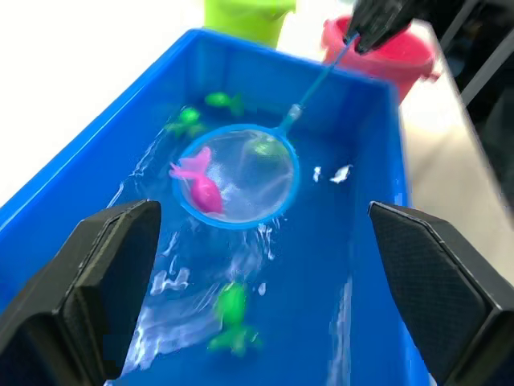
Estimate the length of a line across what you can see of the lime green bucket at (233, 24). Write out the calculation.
Physical span ≈ 7.6 cm
Edge pixels: (205, 24), (282, 24)
Span in pixels = 282 - 205 = 77 px
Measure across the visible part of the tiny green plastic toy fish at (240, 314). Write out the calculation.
Physical span ≈ 3.3 cm
Edge pixels: (233, 353), (245, 290)
Span in pixels = √((245 - 233)² + (353 - 290)²) = 64 px
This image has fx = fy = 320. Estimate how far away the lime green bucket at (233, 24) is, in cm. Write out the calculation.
Distance from the camera = focal length × physical span / span in pixels = 320 × 7.6 / 77 = 31.6 cm
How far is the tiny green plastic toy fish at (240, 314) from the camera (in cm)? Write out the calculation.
Distance from the camera = focal length × physical span / span in pixels = 320 × 3.3 / 64 = 16.5 cm
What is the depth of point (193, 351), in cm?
15.8
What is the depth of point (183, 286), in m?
0.18
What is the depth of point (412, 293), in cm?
7.6
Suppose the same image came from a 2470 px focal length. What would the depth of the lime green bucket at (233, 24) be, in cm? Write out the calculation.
Distance from the camera = focal length × physical span / span in pixels = 2470 × 7.6 / 77 = 243.8 cm
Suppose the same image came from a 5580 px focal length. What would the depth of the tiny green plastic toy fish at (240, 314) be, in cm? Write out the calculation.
Distance from the camera = focal length × physical span / span in pixels = 5580 × 3.3 / 64 = 287.7 cm
